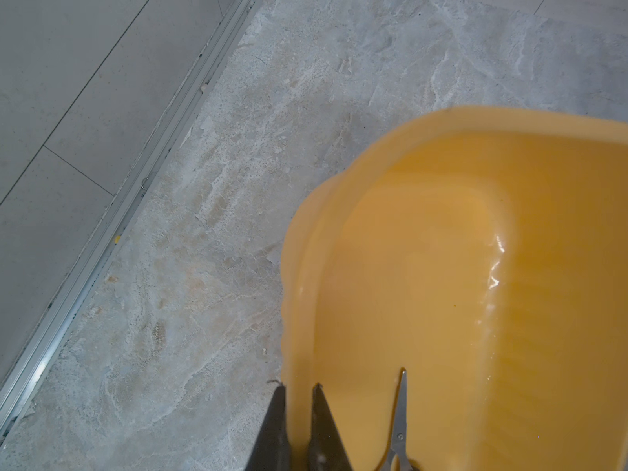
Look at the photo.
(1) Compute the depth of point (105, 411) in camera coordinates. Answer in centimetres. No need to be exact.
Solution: 20
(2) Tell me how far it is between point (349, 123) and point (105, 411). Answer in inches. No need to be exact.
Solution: 13
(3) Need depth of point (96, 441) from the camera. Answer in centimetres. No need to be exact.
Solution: 19
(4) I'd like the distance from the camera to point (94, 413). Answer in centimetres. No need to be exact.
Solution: 20
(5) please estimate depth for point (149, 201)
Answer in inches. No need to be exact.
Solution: 10
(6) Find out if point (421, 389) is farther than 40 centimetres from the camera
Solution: no
